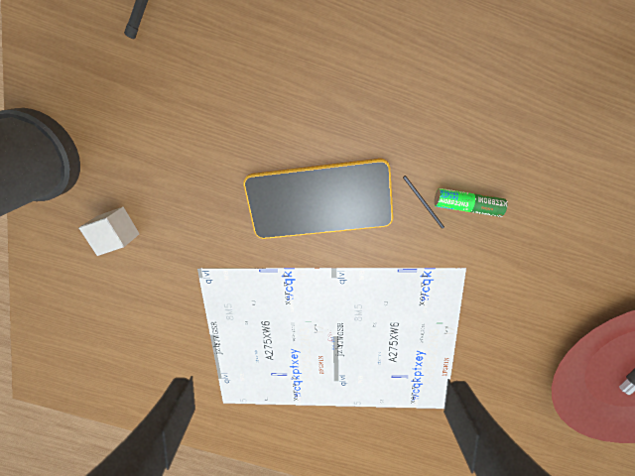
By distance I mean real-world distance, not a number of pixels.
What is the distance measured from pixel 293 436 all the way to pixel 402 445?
0.153 metres

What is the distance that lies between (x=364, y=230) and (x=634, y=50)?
0.897 ft

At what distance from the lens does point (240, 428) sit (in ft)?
1.781

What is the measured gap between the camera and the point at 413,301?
1.428 feet

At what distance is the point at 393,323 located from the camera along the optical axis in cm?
45.0

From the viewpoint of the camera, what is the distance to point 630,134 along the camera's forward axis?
1.136 feet

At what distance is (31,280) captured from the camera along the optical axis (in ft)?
1.497

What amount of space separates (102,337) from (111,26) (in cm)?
35.9

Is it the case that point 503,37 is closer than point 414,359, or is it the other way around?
point 503,37

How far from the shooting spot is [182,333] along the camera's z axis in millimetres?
476

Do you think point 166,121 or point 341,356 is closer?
point 166,121

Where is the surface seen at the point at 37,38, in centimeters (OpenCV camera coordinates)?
(-25.1, -17.9, 34.3)

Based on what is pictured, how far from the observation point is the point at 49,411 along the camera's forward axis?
1.678 metres

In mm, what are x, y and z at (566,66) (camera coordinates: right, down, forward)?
(212, -146, 327)

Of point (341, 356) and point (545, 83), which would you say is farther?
point (341, 356)

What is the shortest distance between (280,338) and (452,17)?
376mm

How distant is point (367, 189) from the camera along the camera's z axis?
375 millimetres
